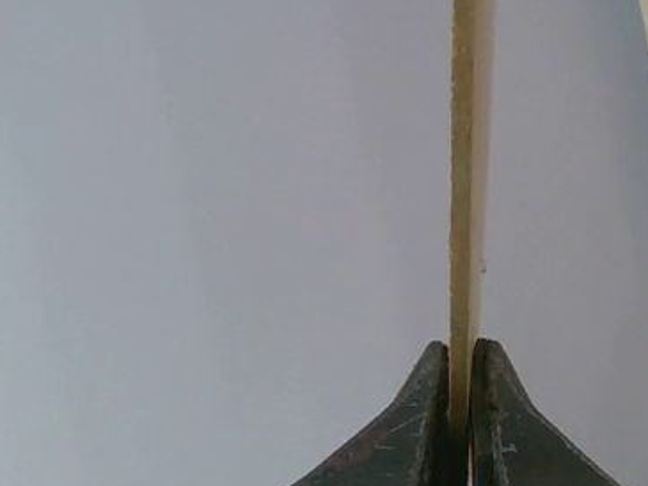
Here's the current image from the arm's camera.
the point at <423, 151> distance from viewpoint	29.1 in
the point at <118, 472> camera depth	28.9 in
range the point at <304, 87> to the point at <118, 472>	15.2 in
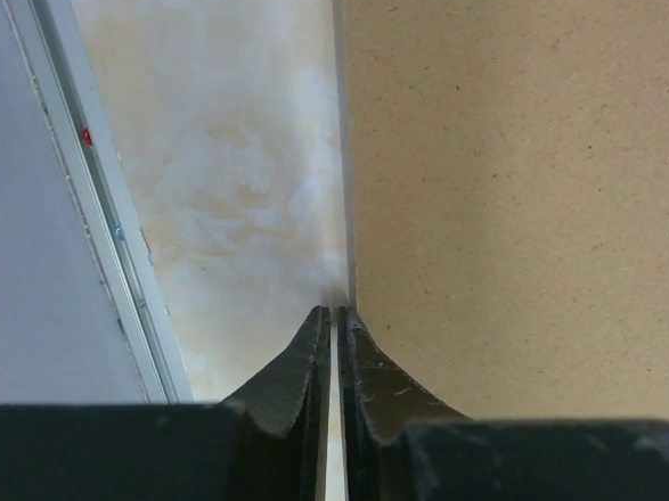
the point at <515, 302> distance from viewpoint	5.4 in
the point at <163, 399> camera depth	9.9 in
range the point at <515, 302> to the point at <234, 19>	4.1 in
